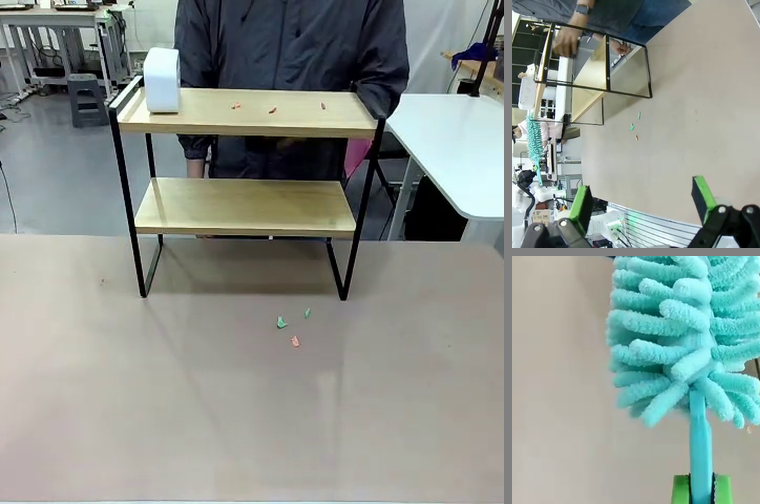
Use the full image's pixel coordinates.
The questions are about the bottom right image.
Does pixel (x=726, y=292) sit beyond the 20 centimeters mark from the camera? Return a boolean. false
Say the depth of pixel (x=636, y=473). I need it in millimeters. 505 millimeters
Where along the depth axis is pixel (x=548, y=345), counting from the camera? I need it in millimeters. 468 millimeters
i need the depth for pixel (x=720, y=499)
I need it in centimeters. 11.6 centimeters
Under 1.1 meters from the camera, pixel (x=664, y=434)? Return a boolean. true
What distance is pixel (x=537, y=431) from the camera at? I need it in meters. 0.423 meters
